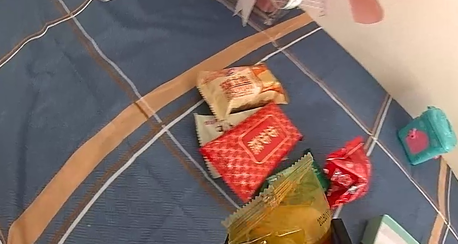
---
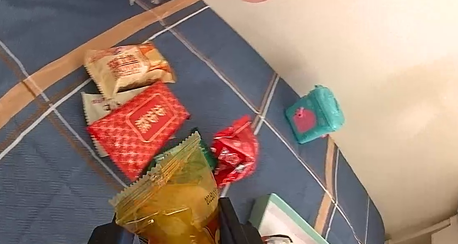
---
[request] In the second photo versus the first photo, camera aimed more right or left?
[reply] right
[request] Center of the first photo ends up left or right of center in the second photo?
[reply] left
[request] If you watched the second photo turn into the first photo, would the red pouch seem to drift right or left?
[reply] right
